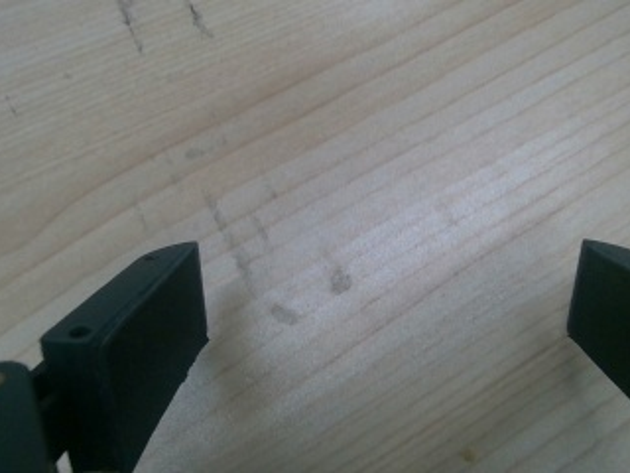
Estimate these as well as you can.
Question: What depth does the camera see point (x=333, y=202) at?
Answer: Approximately 12.1 cm.

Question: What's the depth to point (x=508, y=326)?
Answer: Approximately 10.6 cm.

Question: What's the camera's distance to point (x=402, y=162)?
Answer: Approximately 12.3 cm.

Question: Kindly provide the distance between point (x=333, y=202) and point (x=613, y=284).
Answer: Approximately 7.0 cm.

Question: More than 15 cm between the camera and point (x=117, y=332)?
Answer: No.

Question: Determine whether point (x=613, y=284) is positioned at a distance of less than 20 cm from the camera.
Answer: Yes.

